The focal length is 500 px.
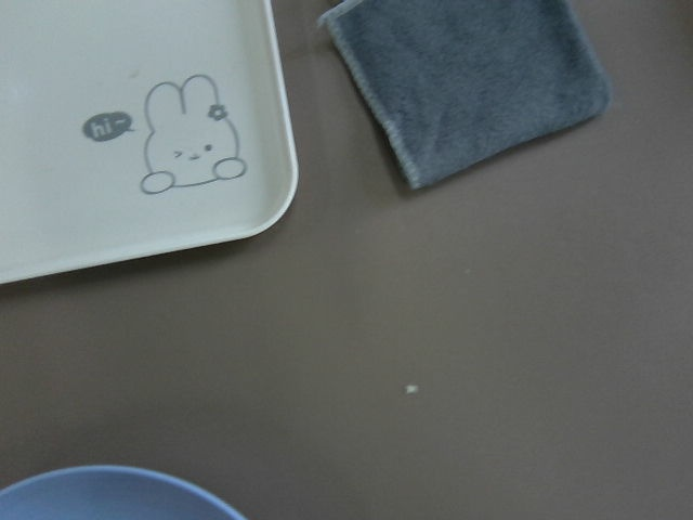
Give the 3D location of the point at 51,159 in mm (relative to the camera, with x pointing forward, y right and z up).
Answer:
(290, -172, 57)

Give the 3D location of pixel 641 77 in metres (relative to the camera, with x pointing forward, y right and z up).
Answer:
(0.293, 0.172, 0.106)

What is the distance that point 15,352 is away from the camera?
0.284 m

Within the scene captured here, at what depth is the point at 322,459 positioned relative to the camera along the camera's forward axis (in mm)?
278

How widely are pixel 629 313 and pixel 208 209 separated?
9.67 inches

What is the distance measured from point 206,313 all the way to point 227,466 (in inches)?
3.37

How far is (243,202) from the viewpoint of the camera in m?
0.286

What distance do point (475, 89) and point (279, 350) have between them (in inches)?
7.24

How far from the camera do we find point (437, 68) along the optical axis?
0.284 m

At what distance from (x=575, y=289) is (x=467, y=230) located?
6.9cm

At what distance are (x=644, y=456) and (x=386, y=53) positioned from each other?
26.7 centimetres

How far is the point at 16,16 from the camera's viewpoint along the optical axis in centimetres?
29.8

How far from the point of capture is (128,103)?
292 millimetres

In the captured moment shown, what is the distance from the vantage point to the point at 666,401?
278 millimetres

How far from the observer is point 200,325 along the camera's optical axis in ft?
0.933

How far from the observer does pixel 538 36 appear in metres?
0.283

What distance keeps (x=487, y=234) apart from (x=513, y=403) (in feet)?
0.314

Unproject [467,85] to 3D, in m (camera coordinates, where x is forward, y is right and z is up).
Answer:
(0.282, 0.067, 0.098)
